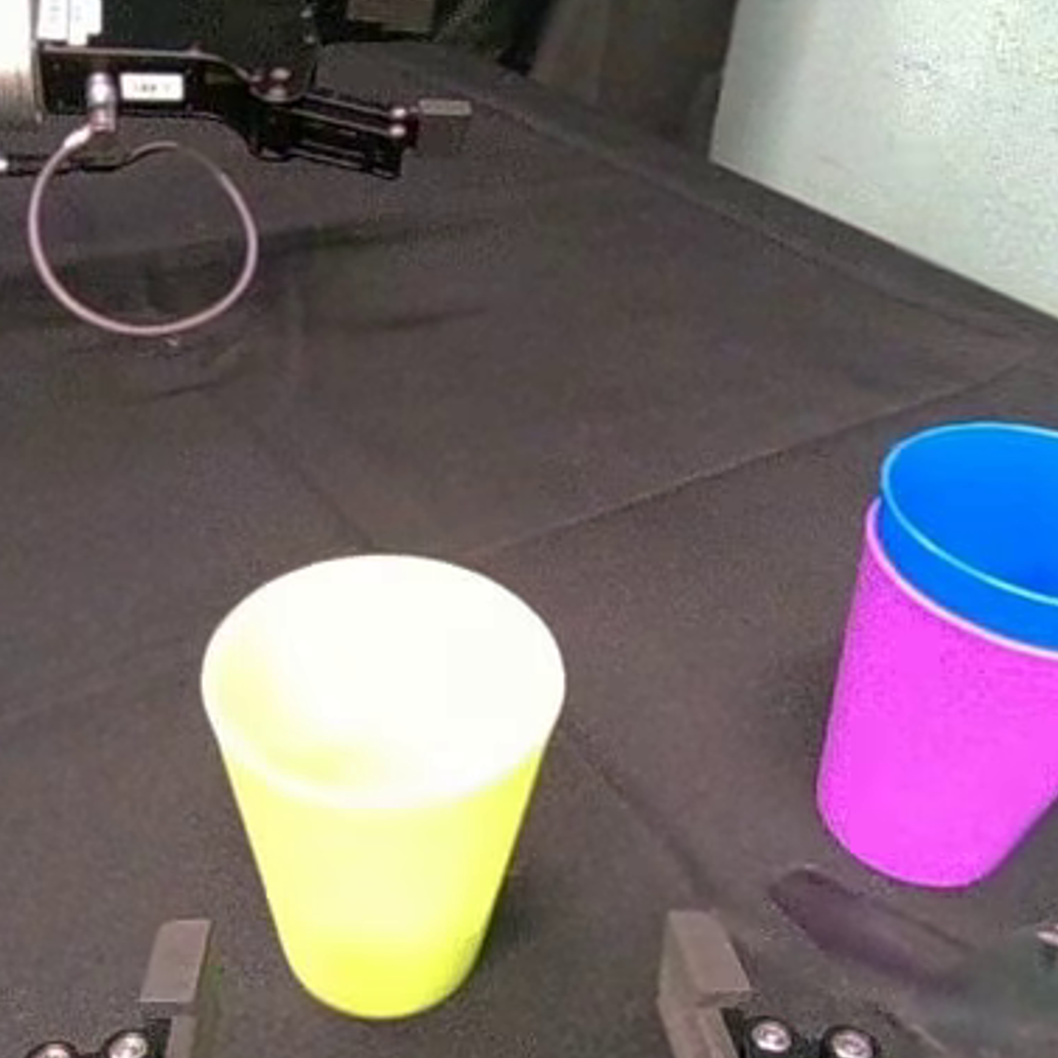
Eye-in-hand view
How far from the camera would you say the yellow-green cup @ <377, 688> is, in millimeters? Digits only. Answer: 227
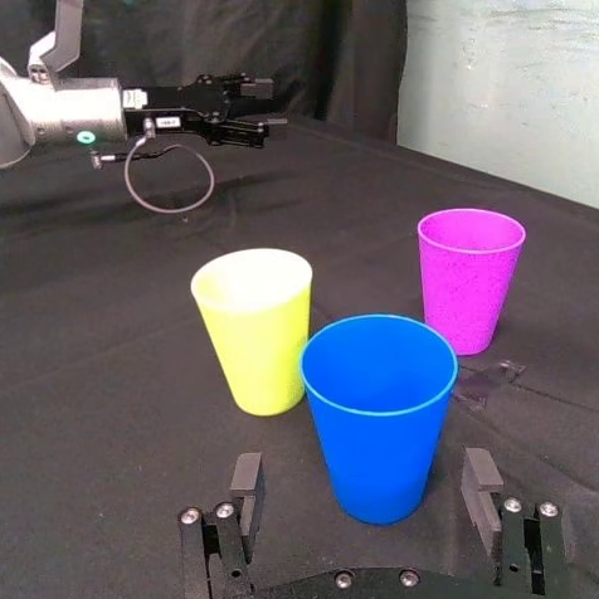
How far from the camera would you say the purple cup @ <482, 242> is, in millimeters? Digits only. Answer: 331
